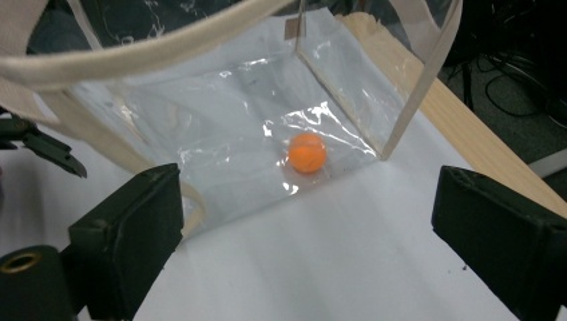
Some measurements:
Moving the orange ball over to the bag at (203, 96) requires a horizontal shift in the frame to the left.
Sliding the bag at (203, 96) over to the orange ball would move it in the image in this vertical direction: down.
